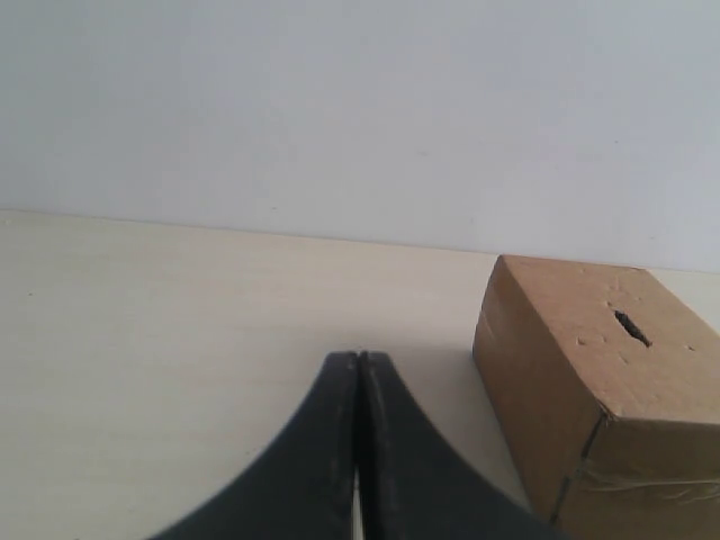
Q: Can you tell how far the spot at pixel (x=439, y=223) is from the camera? A rough figure will do. Tell me briefly.
A: The camera sees the spot at pixel (x=439, y=223) at a depth of 0.50 metres.
Q: Can you tell how far the spot at pixel (x=521, y=169) is from the camera? A rough figure will do. Tell me briefly.
A: The camera sees the spot at pixel (x=521, y=169) at a depth of 0.48 metres.
Q: Can you tell how far the spot at pixel (x=329, y=88) is from the camera? A rough figure will do. Tell me briefly.
A: The camera sees the spot at pixel (x=329, y=88) at a depth of 0.44 metres.
